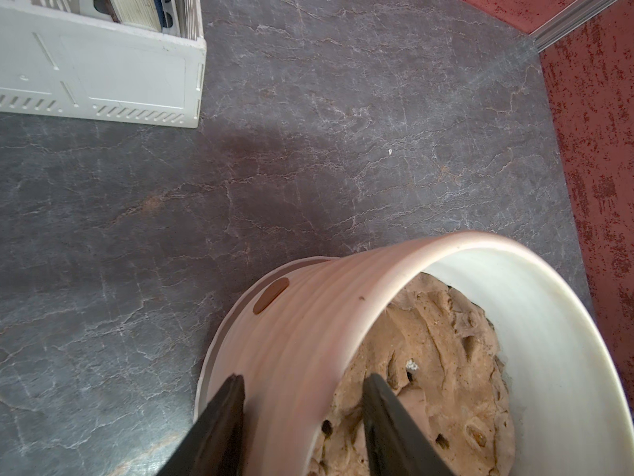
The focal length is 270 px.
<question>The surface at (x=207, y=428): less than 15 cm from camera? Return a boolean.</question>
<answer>True</answer>
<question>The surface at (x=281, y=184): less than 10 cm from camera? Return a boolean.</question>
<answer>False</answer>
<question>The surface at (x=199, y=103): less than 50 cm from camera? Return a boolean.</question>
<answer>True</answer>
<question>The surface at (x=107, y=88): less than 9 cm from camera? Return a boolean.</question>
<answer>False</answer>
